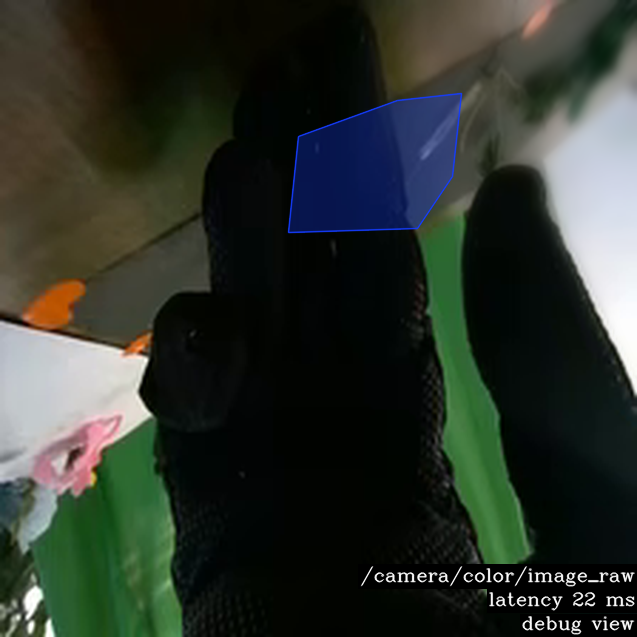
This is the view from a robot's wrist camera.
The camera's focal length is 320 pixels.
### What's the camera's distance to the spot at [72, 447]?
Looks like 29.5 centimeters.

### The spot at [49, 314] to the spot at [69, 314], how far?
Looks like 0.8 centimeters.

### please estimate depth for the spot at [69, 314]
13.6 centimeters or so.

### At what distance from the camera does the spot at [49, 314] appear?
Around 12.8 centimeters.

